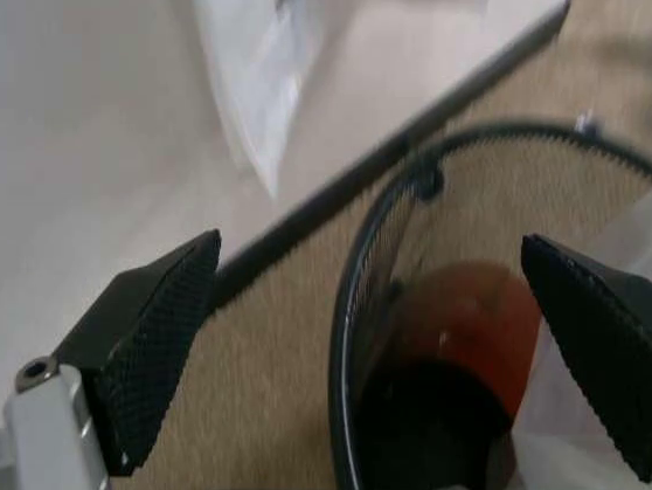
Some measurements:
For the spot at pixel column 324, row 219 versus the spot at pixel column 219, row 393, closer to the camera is the spot at pixel column 219, row 393.
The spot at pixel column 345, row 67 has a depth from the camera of 37 cm.
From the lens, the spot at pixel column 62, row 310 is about 32 cm away.
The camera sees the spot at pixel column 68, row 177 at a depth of 26 cm.
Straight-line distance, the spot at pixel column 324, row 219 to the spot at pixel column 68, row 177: 28 cm.
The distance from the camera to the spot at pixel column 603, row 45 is 66 cm.
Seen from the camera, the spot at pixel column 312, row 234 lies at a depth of 49 cm.
